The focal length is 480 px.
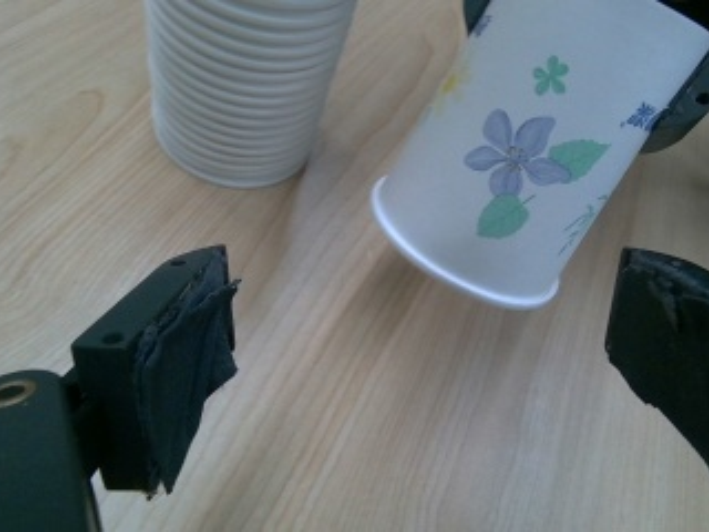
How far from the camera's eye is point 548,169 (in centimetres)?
13.1

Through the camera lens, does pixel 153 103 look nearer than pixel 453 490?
No

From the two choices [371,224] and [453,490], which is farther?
[371,224]

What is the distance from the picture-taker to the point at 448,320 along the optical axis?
0.21 metres

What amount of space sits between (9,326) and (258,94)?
114 mm

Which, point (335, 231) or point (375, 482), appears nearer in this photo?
point (375, 482)

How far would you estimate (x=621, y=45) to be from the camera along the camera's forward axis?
114mm

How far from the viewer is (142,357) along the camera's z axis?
70 mm

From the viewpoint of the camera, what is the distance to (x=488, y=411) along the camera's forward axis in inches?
7.62

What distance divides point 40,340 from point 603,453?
22.0 cm

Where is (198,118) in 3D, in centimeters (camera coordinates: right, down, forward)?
(-5.9, -5.6, 18.4)

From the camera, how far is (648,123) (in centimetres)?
12.4

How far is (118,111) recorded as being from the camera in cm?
21.6

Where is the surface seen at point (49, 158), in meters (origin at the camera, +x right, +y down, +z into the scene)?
(-0.122, -0.043, 0.195)

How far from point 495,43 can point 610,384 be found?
0.551ft

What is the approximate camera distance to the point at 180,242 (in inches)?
7.59

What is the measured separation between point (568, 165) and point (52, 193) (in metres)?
0.18

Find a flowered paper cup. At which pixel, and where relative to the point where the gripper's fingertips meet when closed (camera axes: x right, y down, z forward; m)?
(521, 156), offset (0.032, -0.037, 0.019)
